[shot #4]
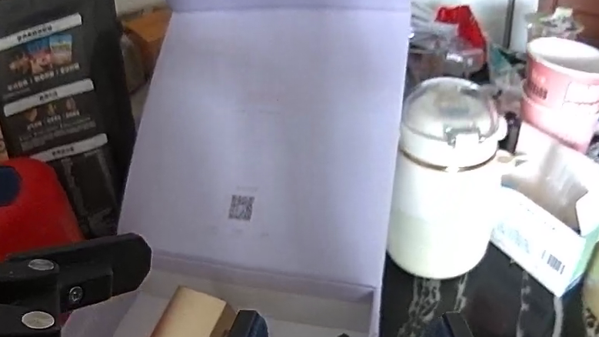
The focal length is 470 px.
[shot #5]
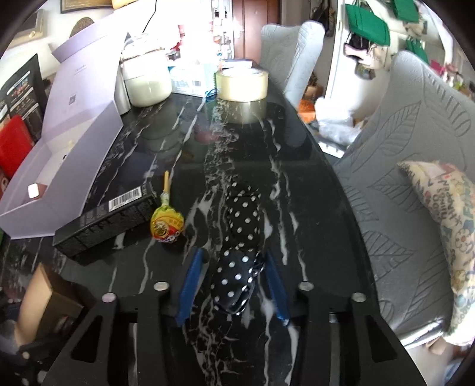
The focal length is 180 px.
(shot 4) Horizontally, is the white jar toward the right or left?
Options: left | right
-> right
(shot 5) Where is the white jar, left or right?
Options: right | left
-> left
